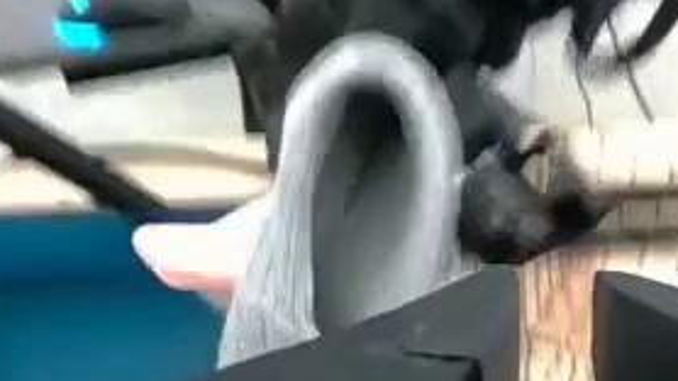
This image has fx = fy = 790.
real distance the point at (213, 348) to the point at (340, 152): 16.3 inches
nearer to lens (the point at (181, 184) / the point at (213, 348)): The point at (213, 348)
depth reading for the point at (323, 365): 2.5 inches
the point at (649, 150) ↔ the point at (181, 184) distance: 18.2 inches
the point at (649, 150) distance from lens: 30.5 inches
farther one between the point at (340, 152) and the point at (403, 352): The point at (340, 152)
